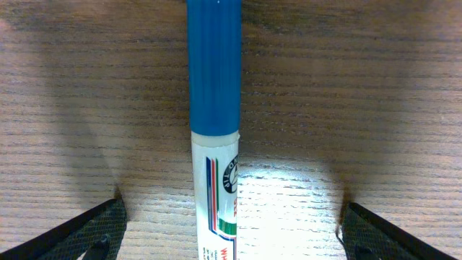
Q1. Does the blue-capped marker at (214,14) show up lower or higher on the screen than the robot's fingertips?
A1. Higher.

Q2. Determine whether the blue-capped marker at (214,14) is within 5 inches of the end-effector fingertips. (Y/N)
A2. Y.

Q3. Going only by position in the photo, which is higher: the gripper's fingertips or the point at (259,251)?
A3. The gripper's fingertips.

